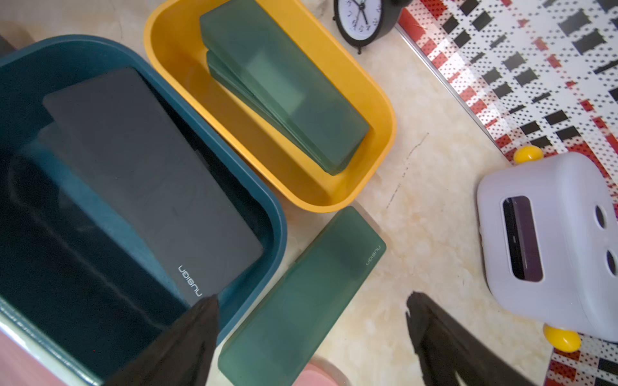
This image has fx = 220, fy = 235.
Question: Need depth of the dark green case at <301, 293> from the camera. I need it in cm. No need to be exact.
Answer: ~23 cm

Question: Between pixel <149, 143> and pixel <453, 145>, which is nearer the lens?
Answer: pixel <149, 143>

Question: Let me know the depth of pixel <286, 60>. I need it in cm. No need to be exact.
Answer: ~24 cm

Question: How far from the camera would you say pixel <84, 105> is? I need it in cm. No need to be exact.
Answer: ~18 cm

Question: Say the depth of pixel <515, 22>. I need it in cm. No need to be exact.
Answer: ~32 cm

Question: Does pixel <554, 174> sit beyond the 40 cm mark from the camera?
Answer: nope

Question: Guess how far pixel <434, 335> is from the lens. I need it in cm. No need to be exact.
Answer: ~8 cm

